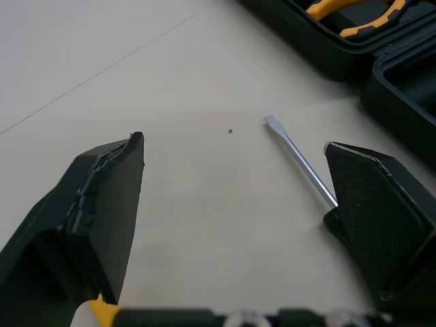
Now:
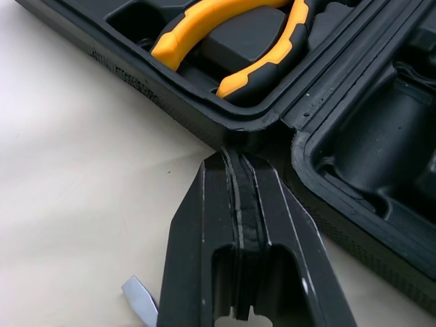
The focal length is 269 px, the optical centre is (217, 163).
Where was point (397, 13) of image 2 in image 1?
out of view
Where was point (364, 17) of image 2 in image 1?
out of view
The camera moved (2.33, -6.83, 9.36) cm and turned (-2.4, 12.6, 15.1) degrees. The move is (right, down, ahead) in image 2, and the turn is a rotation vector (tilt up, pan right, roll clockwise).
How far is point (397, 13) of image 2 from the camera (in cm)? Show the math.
In image 1: out of view, so can't triangulate
Depth ≈ 12.7 cm
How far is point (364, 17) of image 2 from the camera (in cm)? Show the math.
In image 1: out of view, so can't triangulate
Depth ≈ 12.8 cm
